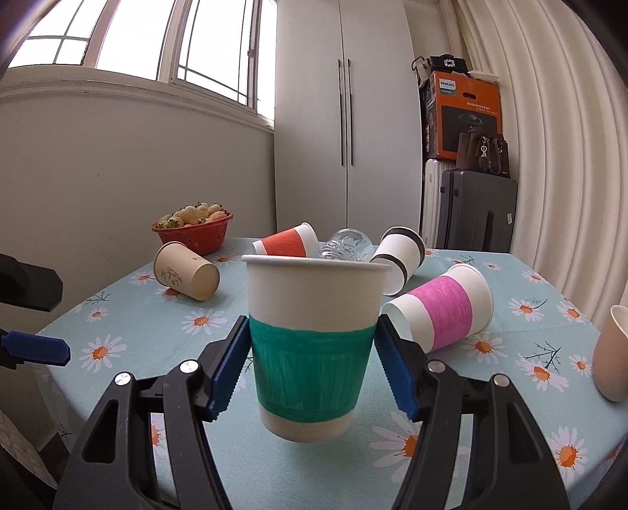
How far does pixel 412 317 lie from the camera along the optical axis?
0.171 meters

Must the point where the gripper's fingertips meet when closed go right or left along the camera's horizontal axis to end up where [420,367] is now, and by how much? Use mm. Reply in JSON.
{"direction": "right", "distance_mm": 40}

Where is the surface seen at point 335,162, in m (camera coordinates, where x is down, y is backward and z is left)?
(-0.653, -1.507, -0.164)

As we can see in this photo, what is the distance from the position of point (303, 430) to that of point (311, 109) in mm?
1717

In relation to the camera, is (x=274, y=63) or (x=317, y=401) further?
(x=274, y=63)

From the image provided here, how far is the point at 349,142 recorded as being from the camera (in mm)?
1438

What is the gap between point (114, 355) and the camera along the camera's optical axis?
0.576 ft

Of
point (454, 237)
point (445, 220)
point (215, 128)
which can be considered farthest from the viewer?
point (445, 220)

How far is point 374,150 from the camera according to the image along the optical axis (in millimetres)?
1421

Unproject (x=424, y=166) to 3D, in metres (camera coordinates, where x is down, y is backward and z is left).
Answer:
(-0.632, -1.391, -0.761)

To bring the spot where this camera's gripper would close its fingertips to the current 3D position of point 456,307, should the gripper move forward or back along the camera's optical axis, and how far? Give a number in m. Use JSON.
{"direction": "forward", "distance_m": 0.042}

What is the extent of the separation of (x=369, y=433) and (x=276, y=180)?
168.2cm

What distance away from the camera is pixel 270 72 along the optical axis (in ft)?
4.426

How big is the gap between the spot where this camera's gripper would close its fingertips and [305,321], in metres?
0.044

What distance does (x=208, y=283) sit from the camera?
29.7 cm

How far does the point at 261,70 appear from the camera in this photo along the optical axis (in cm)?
129.2

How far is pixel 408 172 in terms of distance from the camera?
1.415m

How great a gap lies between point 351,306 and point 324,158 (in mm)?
1589

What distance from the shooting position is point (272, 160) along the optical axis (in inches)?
63.40

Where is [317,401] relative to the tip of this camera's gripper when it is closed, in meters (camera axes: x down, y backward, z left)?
(0.026, 0.036, -0.002)

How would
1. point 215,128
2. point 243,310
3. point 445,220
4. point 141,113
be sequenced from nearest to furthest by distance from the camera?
point 243,310 → point 141,113 → point 215,128 → point 445,220

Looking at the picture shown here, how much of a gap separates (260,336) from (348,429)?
3.88 inches

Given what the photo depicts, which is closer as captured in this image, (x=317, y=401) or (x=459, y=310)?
(x=317, y=401)

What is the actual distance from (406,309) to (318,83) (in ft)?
5.576

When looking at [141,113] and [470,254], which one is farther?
[141,113]

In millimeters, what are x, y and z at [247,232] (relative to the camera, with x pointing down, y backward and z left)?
(-169, -1399, 377)

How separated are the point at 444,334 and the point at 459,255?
1.120 ft
